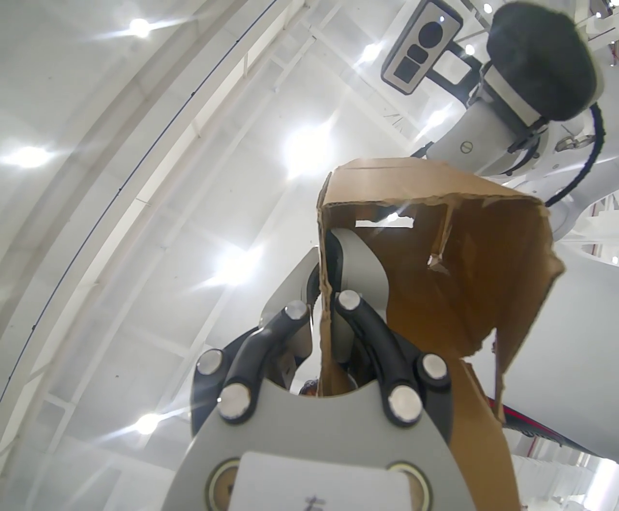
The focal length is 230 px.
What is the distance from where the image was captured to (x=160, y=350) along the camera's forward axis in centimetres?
395.6

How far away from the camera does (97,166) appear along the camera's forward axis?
10.375 feet

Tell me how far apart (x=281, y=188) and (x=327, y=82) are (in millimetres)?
1945

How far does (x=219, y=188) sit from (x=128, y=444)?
5078 mm

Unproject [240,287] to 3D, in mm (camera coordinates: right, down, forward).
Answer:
(-1383, 779, 4081)

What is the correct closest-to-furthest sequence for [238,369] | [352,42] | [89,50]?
[238,369] < [89,50] < [352,42]

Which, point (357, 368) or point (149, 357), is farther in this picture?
point (149, 357)

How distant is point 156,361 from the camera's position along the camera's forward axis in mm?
3945

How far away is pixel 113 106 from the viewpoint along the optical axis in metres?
3.072

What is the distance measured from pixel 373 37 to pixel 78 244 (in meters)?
5.688

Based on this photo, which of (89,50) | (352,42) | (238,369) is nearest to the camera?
(238,369)

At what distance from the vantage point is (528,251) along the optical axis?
0.305 ft

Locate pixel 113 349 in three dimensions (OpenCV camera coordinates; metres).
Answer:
(-3.683, 1.897, 3.784)

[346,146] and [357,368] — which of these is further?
[346,146]

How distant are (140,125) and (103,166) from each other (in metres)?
0.823

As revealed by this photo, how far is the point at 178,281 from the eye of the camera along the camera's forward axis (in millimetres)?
3916

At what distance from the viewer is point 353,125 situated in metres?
3.920

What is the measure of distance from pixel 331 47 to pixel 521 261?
493.8 centimetres

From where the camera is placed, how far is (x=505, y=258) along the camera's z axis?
108mm

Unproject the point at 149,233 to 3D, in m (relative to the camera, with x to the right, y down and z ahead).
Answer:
(-2.860, -0.158, 3.741)

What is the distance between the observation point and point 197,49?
3270mm

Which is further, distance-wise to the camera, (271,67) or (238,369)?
(271,67)

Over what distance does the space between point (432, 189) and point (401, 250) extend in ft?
0.279
